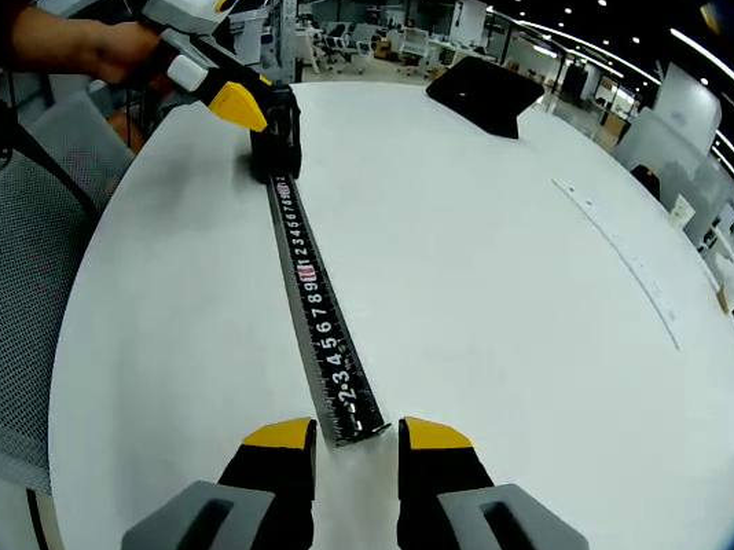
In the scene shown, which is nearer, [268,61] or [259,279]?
[259,279]

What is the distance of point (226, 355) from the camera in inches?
5.89

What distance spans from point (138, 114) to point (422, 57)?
4121 millimetres

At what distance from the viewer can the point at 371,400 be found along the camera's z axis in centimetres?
12.2

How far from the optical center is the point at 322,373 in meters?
0.131

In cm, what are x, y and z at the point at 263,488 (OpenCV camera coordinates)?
(-2.7, 5.7, 5.9)

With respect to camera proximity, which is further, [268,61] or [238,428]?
[268,61]

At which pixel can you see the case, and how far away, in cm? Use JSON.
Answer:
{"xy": [279, 146], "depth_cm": 23.8}

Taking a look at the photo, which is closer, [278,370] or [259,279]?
[278,370]

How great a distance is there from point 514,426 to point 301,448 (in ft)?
0.427

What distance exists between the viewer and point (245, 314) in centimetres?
16.9

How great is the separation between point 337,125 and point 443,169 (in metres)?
0.161

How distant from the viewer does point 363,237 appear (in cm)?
22.3

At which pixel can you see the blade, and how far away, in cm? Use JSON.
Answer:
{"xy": [320, 325], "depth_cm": 15.6}

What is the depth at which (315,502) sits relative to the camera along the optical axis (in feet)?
0.352

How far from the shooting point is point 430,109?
1.536 feet

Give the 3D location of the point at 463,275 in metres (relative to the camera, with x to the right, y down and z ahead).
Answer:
(0.073, 0.001, 0.210)

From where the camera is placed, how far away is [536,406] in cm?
15.0

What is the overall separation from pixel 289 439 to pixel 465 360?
0.120 m
